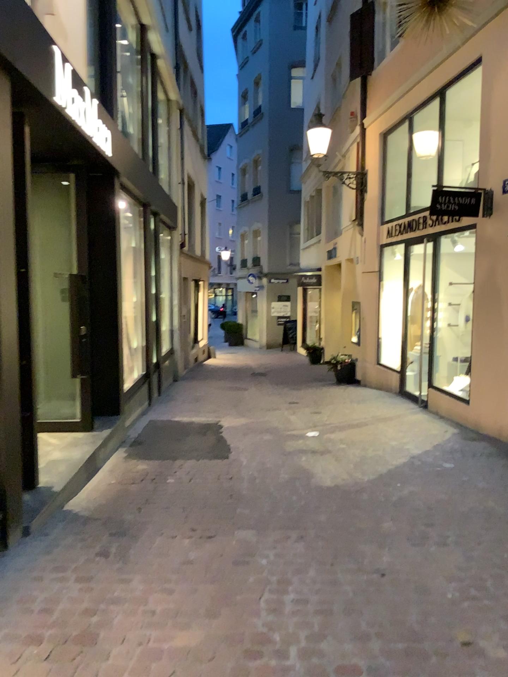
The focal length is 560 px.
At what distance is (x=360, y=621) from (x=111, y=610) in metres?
1.12

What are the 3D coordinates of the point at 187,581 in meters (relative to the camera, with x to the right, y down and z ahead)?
(-0.33, 1.27, 2.85)

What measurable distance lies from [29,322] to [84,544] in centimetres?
134

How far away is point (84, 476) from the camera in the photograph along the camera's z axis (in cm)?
455

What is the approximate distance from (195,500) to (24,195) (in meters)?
2.42

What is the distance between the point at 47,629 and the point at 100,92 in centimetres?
410

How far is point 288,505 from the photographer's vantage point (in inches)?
162

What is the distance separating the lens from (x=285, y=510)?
13.1 ft

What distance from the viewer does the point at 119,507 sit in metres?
3.98

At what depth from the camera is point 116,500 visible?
4.14 m

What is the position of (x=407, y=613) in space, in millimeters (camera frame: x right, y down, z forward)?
(708, 1296, 2588)

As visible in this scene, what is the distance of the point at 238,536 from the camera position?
137 inches

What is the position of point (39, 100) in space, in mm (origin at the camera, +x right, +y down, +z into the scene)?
(-1348, -1458, 3568)

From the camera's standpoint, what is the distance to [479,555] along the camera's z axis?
317 centimetres

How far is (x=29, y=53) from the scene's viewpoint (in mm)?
3230

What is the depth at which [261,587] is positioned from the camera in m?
2.80
